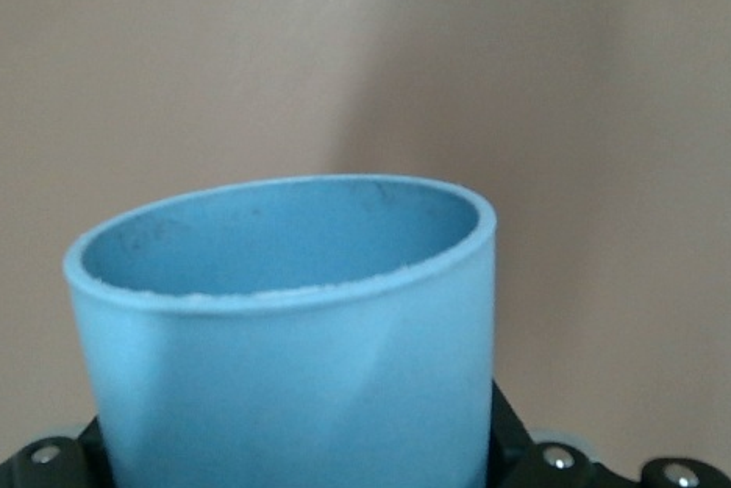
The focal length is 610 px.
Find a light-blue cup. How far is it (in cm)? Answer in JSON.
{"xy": [285, 333], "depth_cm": 7.5}
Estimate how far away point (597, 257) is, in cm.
55.3
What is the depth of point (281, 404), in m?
0.08
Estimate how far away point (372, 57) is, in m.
0.56
